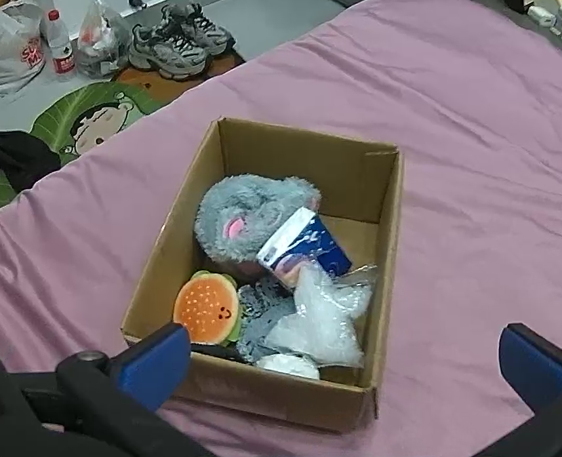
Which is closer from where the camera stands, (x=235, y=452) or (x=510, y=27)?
(x=235, y=452)

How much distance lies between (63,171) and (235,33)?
44.21 inches

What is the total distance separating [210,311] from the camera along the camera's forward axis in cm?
34.4

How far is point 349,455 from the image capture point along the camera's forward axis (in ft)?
1.02

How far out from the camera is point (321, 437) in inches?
12.54

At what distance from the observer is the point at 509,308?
376 millimetres

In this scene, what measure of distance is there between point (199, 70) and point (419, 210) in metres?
0.97

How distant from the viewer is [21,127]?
1162 mm

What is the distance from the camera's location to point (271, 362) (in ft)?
1.03

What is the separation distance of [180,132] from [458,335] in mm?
342

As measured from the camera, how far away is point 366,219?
0.43 m

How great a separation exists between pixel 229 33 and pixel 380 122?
93.8 cm

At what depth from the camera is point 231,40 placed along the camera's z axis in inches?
51.87

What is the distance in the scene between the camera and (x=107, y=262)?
0.41 metres

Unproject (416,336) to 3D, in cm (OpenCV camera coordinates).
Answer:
(10.4, 8.6, 36.7)

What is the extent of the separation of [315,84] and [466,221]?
0.802ft

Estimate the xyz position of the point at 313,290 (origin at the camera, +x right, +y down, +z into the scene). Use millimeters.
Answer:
(21, 42, 328)

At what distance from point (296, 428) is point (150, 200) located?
0.25 metres

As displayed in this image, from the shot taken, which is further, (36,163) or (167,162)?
(36,163)

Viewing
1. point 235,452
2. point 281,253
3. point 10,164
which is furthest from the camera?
point 10,164

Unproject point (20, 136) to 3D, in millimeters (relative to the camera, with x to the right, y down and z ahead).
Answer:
(-652, -219, 1074)

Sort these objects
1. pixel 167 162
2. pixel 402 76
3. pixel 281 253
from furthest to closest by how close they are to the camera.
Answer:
pixel 402 76 > pixel 167 162 > pixel 281 253

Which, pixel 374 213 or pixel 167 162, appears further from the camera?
pixel 167 162
